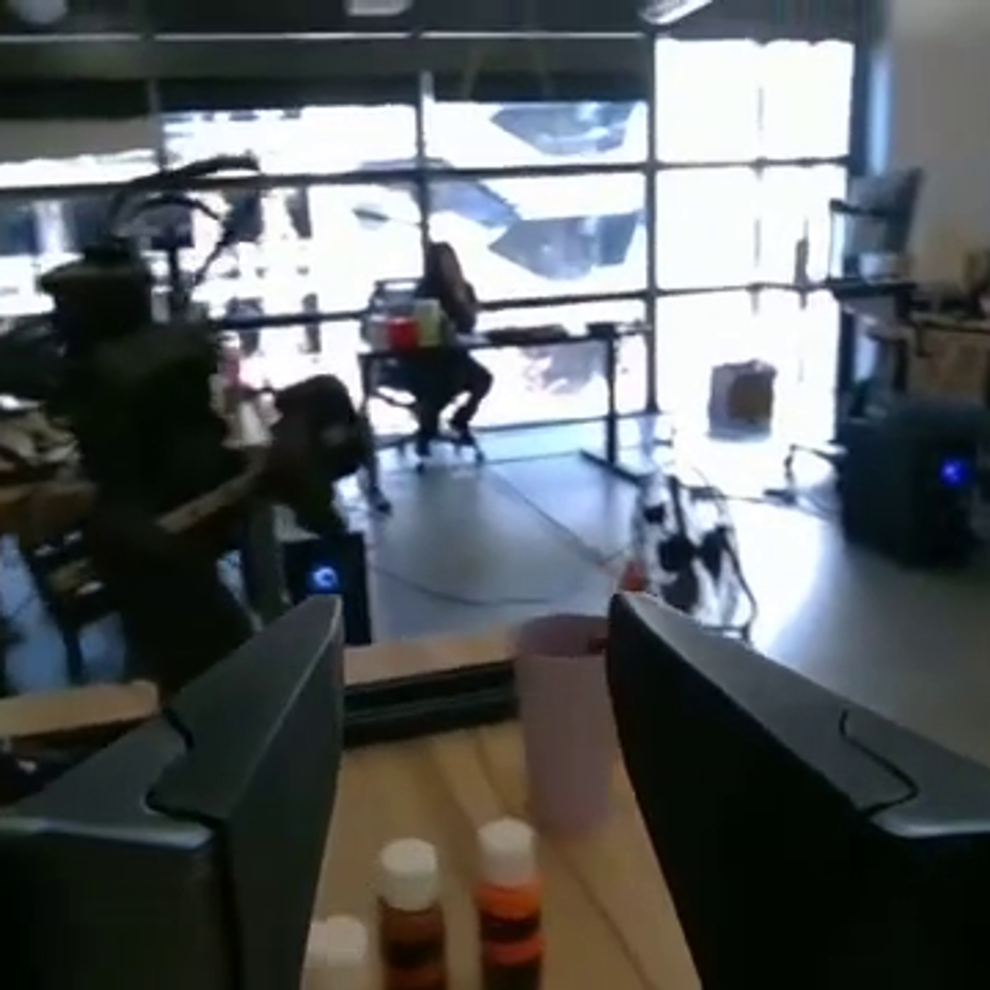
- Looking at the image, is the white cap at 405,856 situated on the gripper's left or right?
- left
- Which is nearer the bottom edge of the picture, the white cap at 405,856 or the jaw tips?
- the white cap at 405,856
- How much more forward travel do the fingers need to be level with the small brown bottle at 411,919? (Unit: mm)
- 227 mm
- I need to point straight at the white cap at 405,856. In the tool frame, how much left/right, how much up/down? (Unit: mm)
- left 13 mm, then down 262 mm
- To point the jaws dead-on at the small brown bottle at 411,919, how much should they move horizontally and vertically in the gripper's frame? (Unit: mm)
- left 11 mm, then down 286 mm
